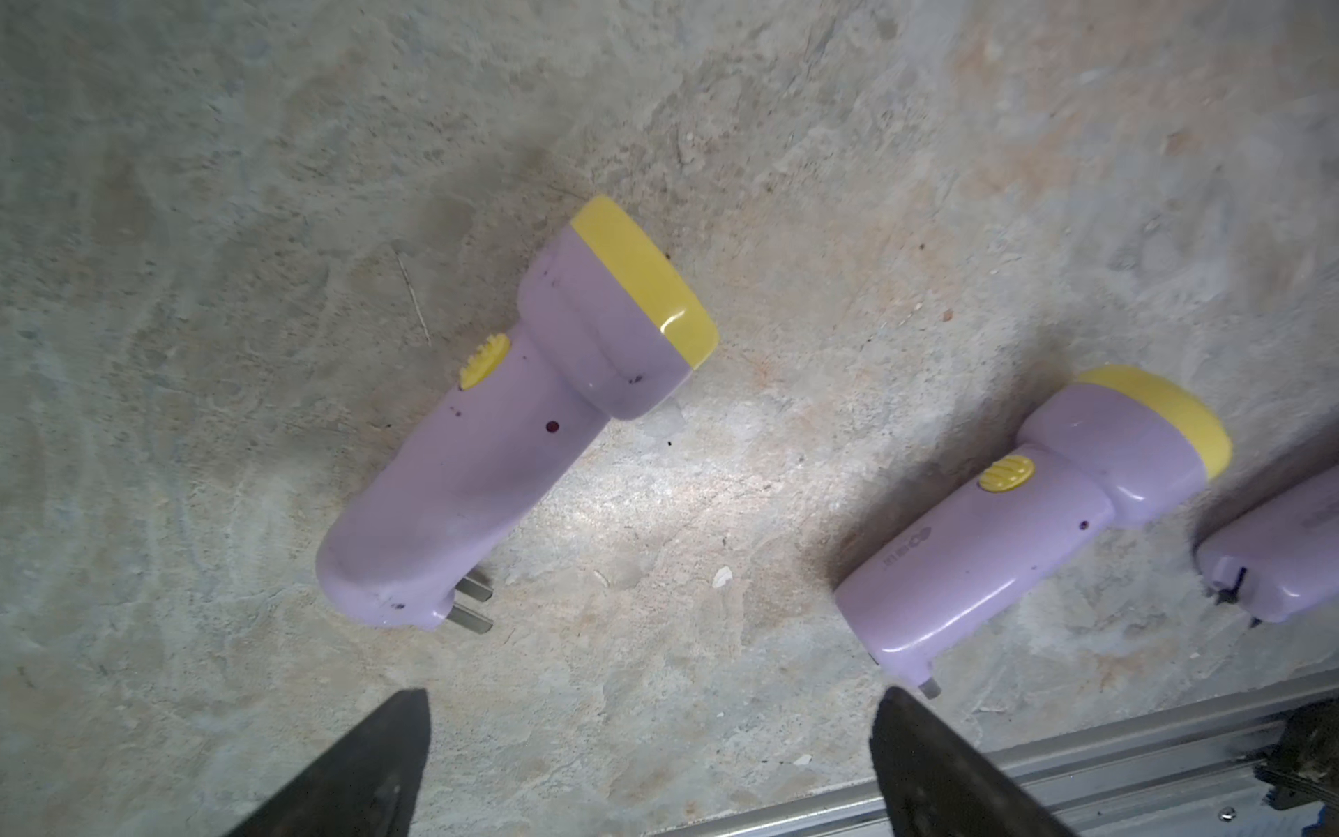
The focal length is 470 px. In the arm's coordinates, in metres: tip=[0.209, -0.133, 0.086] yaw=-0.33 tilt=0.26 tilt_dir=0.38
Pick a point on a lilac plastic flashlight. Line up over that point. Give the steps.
Lilac plastic flashlight: pixel (1123, 446)
Spot straight below the gripper: (610, 526)
Error right in the picture: about 0.158 m
Error up in the picture: about 0.031 m
Picture right, in the arm's axes = (cos(yaw), sin(yaw)) = (cos(-0.33), sin(-0.33)) = (0.946, -0.324)
Picture up, in the arm's axes = (-sin(yaw), cos(yaw)) = (0.324, 0.946)
Move = error right * picture right + error up * picture up = 0.158 * (0.946, -0.324) + 0.031 * (0.324, 0.946) = (0.160, -0.022) m
New position = tip + move = (0.209, -0.133) + (0.160, -0.022) = (0.369, -0.155) m
Length of the move = sqrt(0.160^2 + (-0.022)^2) = 0.162 m
Lined up to begin with (within 0.02 m)? 0.162 >= 0.02, so no
